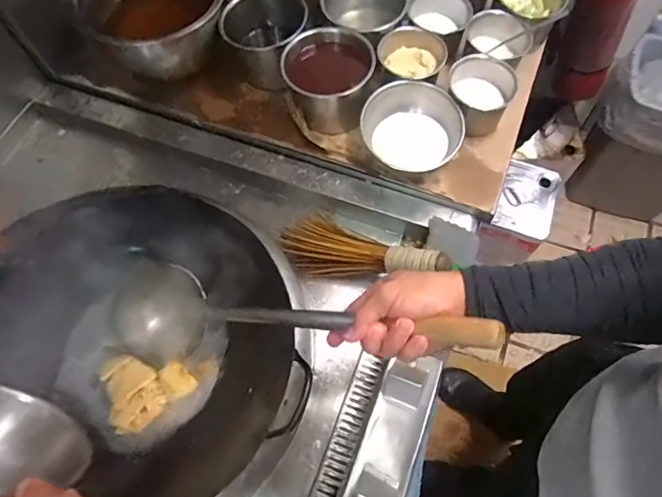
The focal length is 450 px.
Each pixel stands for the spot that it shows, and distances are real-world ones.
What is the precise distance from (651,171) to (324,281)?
126.1cm

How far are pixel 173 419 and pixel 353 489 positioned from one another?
267mm

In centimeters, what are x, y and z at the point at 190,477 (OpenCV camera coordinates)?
(-16.3, 26.9, 54.3)

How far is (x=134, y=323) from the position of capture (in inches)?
26.27

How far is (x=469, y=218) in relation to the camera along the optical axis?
0.78 m

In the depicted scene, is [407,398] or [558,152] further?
[558,152]

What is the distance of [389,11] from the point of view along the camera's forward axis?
2.888 ft

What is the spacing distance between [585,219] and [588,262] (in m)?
1.28

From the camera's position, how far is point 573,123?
4.211ft

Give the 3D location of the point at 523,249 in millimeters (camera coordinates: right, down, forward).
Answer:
(564, 2, 1281)

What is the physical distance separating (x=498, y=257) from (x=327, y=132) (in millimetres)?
764

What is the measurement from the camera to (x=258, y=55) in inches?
32.11

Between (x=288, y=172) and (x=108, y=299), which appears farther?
(x=288, y=172)

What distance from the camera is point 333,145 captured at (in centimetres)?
81.4

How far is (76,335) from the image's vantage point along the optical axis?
667mm

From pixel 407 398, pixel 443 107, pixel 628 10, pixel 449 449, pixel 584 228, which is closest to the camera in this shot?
pixel 407 398

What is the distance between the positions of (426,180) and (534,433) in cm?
86.6

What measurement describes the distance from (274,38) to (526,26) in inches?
18.48

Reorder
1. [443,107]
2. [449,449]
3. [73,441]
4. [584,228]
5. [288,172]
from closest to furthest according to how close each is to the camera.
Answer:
1. [73,441]
2. [443,107]
3. [288,172]
4. [449,449]
5. [584,228]

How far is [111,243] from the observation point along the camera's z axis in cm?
68.2

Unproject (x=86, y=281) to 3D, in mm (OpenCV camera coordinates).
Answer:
(-344, 46, 670)

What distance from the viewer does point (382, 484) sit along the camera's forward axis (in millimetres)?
608

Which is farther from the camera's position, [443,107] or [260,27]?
[260,27]
